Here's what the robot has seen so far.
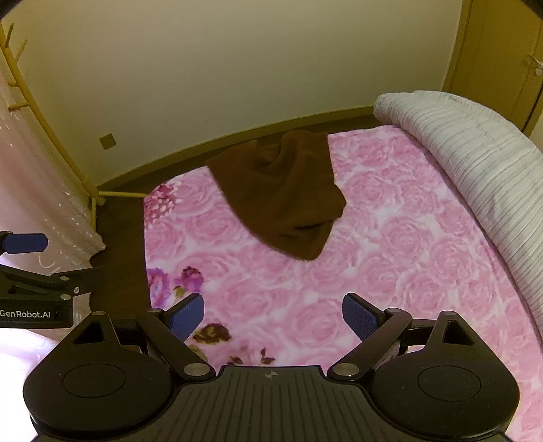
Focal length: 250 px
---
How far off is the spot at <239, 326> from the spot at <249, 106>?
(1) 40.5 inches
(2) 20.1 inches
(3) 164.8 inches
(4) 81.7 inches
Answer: 1
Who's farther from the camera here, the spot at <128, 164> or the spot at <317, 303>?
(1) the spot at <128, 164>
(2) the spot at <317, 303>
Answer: 1
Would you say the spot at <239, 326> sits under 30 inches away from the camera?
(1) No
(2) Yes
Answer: 2
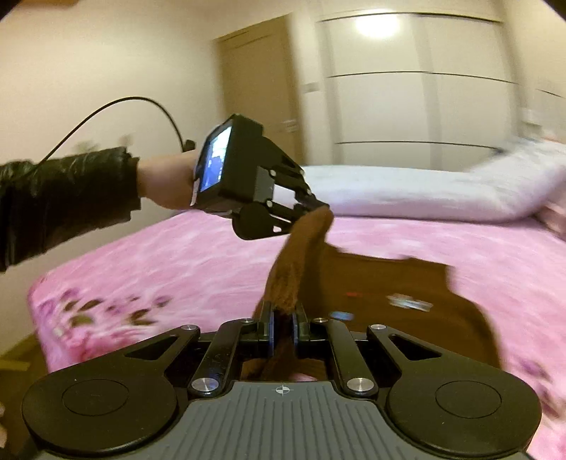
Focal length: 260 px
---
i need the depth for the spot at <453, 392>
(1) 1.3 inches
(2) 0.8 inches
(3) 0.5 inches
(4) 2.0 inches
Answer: 4
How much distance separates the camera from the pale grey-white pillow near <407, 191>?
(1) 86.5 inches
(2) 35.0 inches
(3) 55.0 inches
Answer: 2
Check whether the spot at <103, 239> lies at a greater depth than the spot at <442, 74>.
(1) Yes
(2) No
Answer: 2
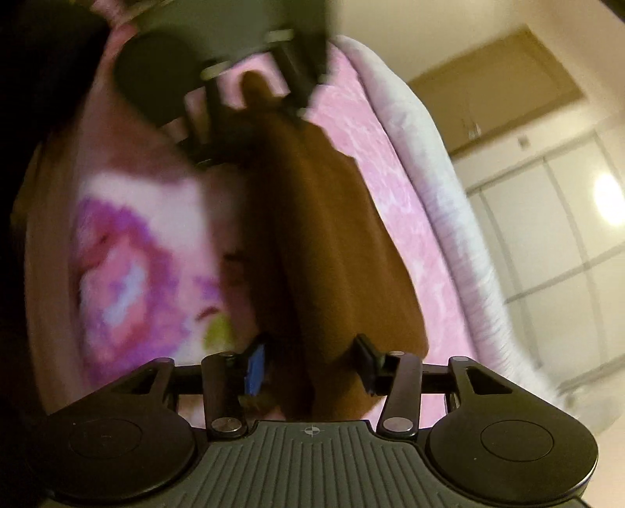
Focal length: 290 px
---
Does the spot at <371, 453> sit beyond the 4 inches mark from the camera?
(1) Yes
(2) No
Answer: 2
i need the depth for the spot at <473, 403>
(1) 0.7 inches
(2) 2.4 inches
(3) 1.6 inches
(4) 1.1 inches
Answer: 2
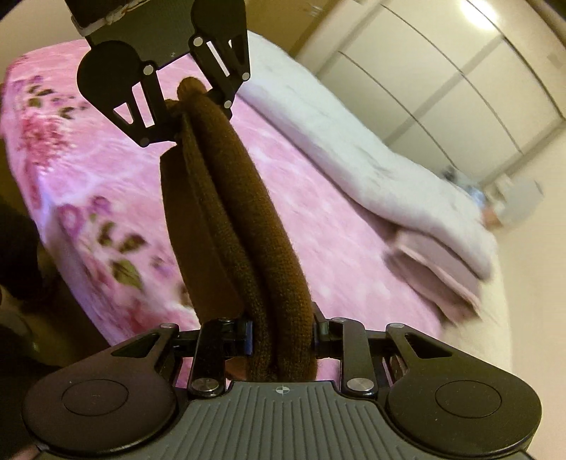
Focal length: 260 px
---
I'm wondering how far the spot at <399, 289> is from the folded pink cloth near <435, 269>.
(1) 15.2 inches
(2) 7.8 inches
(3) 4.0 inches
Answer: 2
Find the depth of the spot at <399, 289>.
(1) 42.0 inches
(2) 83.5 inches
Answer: 1
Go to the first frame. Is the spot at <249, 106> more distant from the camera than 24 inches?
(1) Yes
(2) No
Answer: 1
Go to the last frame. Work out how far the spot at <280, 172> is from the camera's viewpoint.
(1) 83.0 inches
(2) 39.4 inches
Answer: 2
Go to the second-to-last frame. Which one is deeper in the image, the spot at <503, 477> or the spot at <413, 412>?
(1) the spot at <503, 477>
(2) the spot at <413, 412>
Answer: 2
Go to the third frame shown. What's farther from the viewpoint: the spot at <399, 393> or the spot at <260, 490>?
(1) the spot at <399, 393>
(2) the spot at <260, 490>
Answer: 1
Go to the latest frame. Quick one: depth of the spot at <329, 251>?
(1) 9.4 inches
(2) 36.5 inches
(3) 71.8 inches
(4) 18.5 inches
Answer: 2
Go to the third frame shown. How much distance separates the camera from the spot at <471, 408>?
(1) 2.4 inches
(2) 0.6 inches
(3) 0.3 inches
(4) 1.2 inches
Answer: 1
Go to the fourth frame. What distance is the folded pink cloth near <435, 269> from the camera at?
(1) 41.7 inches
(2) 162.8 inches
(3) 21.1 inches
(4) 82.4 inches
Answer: 1
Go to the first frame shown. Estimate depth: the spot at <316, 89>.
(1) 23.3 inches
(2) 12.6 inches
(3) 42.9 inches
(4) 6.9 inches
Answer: 3
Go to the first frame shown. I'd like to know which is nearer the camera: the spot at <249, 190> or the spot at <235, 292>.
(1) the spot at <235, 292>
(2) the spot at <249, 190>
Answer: 1
